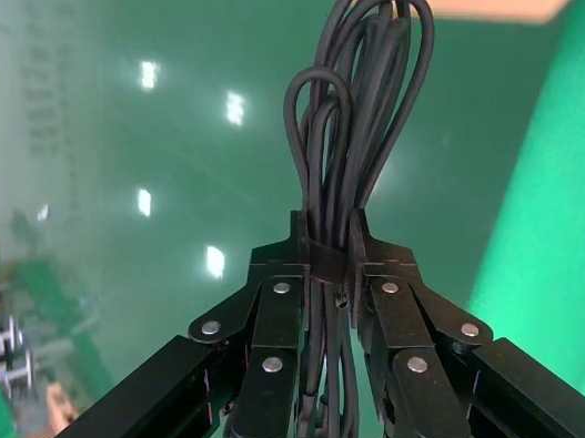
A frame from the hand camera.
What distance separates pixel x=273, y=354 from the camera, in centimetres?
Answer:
9.7 cm
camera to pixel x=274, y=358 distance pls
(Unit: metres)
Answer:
0.096 m
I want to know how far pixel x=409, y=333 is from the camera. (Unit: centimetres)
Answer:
10.2 cm
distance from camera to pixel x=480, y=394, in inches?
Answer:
3.9 in
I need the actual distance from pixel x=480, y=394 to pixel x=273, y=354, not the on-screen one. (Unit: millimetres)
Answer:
44 mm
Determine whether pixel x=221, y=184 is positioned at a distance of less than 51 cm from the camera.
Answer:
Nope
